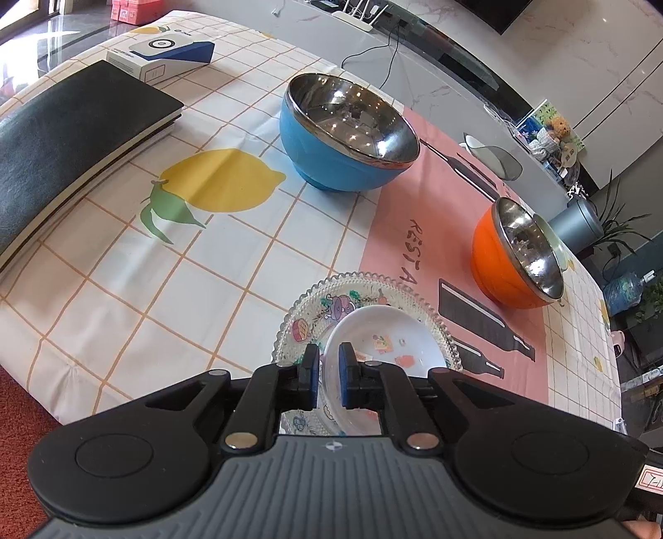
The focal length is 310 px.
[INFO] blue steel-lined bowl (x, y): column 331, row 166
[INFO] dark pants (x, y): not visible
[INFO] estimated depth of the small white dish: 20.0 cm
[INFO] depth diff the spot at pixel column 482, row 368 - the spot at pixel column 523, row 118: -106.5 cm
